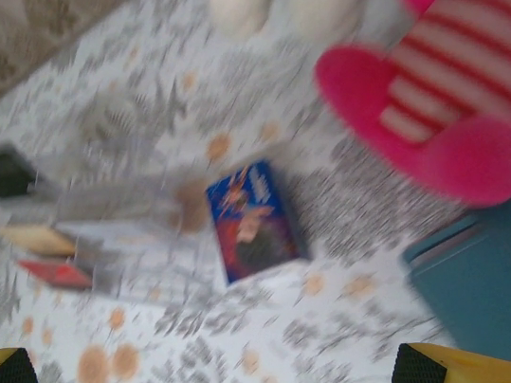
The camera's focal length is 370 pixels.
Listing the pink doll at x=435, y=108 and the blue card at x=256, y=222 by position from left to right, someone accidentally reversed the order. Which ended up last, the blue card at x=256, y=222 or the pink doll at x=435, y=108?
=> the blue card
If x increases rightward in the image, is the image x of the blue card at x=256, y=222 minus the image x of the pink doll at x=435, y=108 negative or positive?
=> negative
